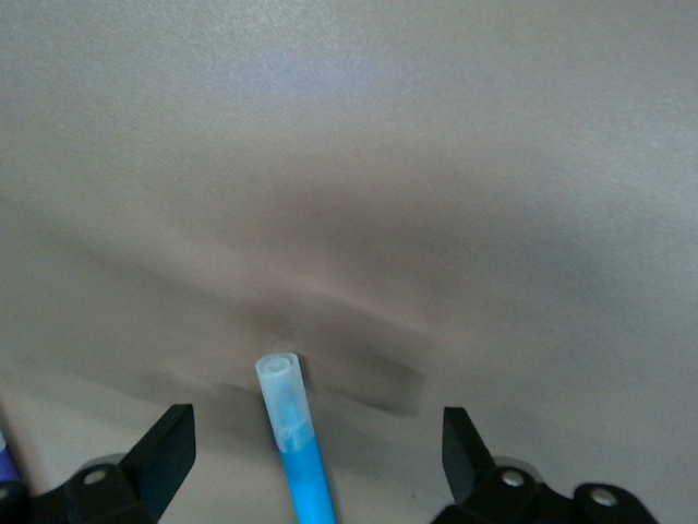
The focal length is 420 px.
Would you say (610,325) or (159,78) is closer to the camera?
(159,78)

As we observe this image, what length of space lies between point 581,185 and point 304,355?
0.111 m

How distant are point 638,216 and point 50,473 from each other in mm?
252

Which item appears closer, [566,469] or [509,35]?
[509,35]

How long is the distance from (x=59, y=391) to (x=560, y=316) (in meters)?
0.194

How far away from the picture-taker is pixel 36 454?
0.587 ft

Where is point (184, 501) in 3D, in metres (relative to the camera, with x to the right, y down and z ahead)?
(-0.074, 0.106, 0.186)

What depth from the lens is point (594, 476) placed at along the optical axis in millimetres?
172

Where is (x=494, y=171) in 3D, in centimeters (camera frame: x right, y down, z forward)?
(4.5, -2.9, 13.2)

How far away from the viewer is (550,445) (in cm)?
16.8

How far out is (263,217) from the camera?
14.0cm

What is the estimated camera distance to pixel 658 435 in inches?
6.46

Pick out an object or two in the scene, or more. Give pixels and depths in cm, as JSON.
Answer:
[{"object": "blue marker", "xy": [293, 438], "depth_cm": 16.0}]

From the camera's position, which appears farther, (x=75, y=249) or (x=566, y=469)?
(x=566, y=469)

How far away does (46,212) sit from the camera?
5.57 inches

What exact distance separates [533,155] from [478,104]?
24mm

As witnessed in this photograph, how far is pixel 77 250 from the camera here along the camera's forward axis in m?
0.146

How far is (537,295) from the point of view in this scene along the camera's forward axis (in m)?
0.146
